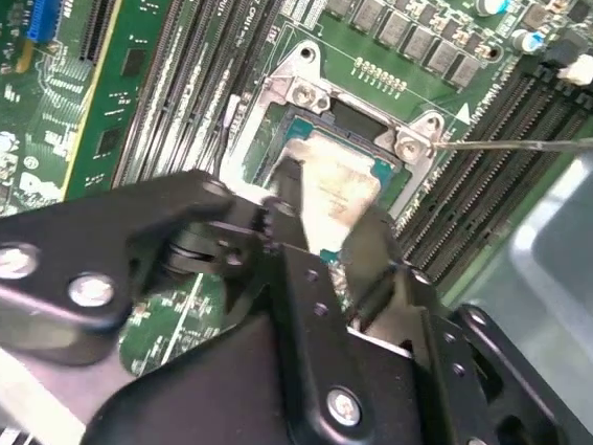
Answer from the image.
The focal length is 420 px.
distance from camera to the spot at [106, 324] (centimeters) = 6.0
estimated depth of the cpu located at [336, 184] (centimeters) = 16.9
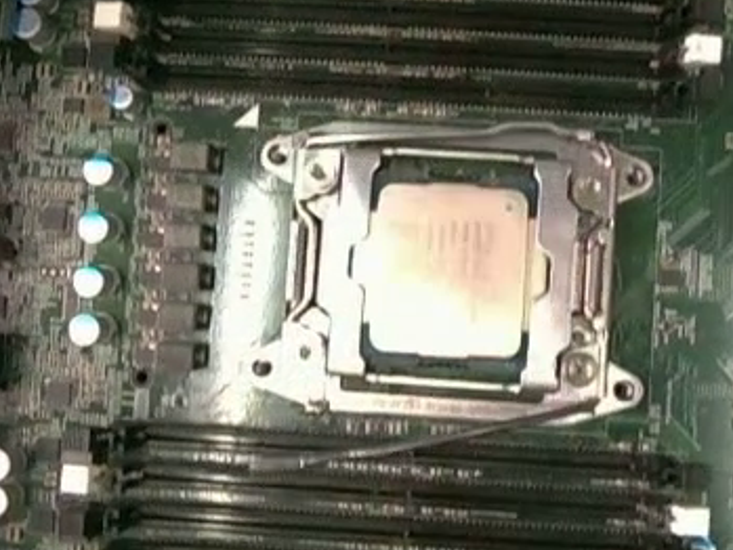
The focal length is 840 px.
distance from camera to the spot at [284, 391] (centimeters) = 21.9
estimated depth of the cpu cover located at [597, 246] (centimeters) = 20.6
